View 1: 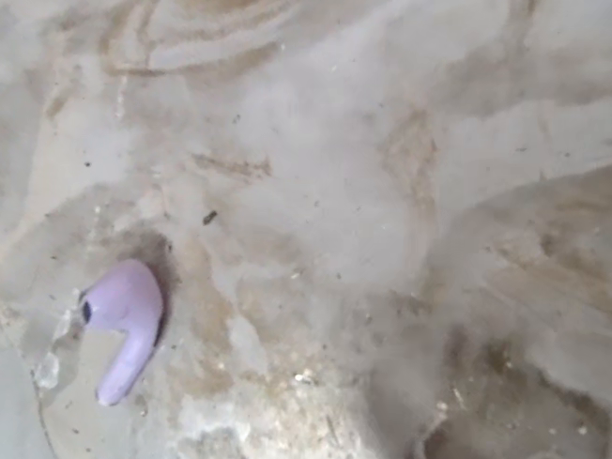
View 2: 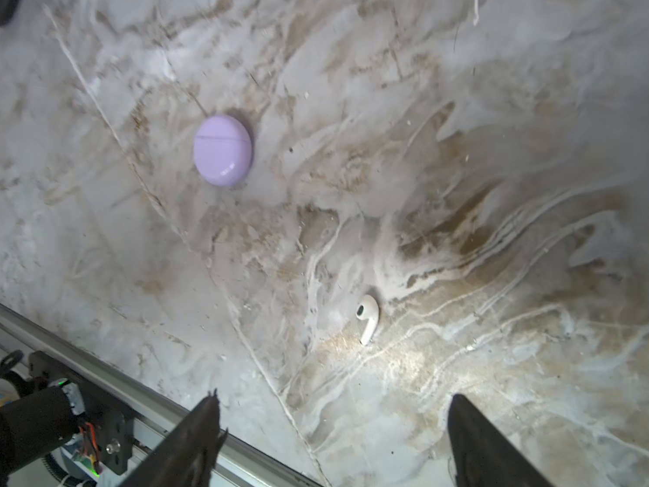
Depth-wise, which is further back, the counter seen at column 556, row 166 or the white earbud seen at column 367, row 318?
white earbud

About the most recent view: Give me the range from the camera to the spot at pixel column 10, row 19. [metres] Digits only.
0.380

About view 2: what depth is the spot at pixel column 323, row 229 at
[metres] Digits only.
0.208

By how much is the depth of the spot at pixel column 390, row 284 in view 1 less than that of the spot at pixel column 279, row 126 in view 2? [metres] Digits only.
0.092

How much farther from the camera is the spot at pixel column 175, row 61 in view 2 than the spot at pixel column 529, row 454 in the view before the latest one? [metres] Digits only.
0.144

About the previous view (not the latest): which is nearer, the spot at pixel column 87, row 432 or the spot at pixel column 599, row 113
spot at pixel column 599, row 113

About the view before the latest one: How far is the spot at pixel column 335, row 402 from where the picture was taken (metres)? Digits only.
0.133

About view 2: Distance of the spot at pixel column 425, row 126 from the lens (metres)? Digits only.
0.175

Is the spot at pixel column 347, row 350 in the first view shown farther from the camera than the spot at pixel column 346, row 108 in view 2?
no

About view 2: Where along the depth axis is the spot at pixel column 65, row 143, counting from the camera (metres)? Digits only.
0.345

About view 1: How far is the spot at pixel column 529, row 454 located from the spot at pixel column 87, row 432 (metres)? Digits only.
0.102

